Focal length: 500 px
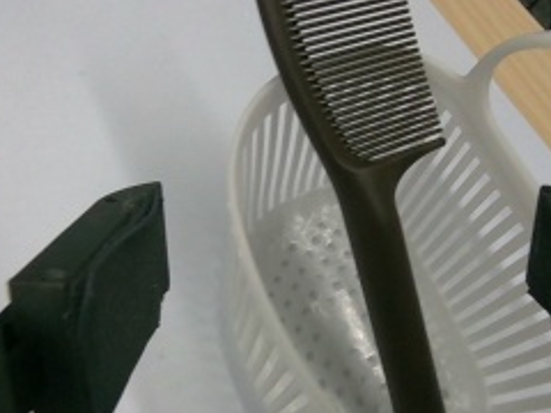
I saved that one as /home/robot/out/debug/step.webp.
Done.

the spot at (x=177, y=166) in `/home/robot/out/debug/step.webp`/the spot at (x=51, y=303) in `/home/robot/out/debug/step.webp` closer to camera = The spot at (x=51, y=303) in `/home/robot/out/debug/step.webp`
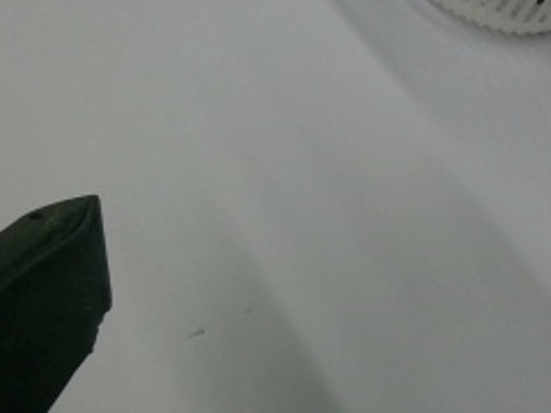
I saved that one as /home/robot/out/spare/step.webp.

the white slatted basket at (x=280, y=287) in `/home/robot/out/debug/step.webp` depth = 21.6 cm
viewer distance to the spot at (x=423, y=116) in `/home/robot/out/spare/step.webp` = 21.5 cm
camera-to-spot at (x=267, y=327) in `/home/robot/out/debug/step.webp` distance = 11.7 cm
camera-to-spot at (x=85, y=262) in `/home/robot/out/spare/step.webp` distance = 8.2 cm
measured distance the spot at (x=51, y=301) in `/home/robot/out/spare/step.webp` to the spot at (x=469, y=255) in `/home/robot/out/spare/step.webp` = 15.8 cm
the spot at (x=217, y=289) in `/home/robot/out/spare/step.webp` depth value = 18.2 cm
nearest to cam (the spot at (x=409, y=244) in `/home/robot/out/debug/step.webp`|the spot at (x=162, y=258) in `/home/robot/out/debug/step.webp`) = The spot at (x=162, y=258) in `/home/robot/out/debug/step.webp`
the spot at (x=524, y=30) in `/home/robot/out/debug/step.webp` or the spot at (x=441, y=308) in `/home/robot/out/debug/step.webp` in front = The spot at (x=441, y=308) in `/home/robot/out/debug/step.webp`
